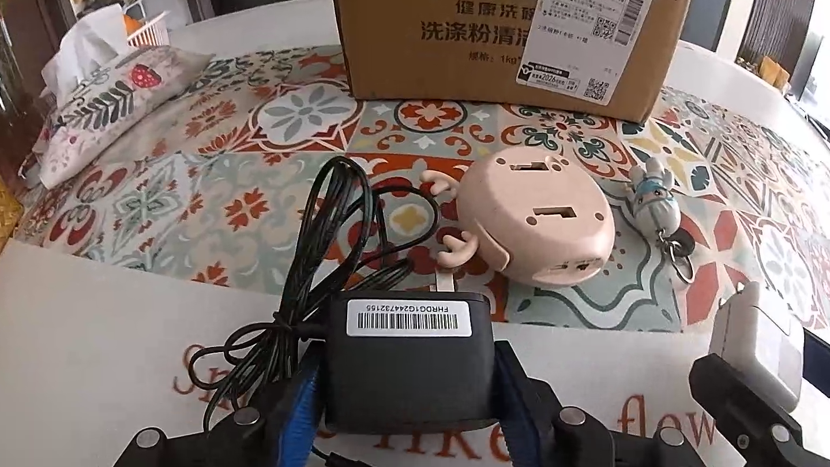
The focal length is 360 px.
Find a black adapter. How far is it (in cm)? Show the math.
Pixel: (407, 357)
Endpoints: (327, 362), (494, 362)
Size in the image = 494 - 327 = 167 px
True size ≈ 4.9 cm
Depth = focal length · true size / size in the image = 360 · 4.9 / 167 = 10.6 cm
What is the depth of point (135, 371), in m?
0.129
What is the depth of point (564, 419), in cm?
7.3
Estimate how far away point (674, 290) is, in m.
0.143
